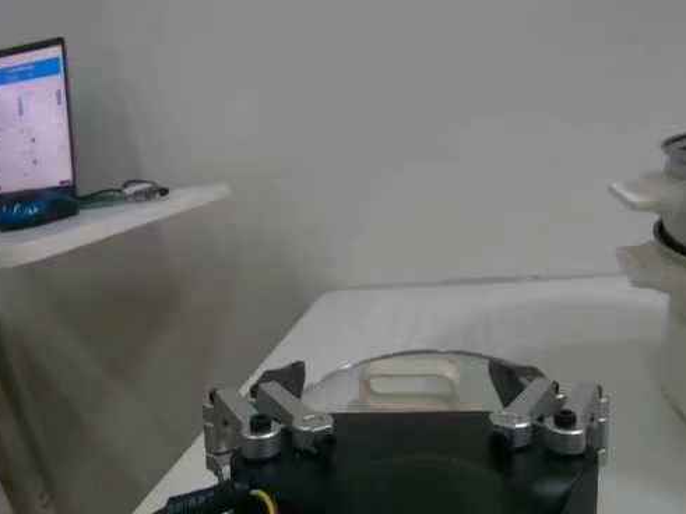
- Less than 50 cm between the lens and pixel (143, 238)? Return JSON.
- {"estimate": false}
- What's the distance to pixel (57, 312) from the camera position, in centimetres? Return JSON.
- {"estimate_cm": 99}
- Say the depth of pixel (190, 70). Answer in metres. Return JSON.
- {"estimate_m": 0.76}
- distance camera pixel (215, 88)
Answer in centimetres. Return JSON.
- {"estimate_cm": 76}
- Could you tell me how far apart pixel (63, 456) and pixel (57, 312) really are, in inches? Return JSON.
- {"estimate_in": 15}
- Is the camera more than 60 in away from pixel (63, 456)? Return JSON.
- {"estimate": false}
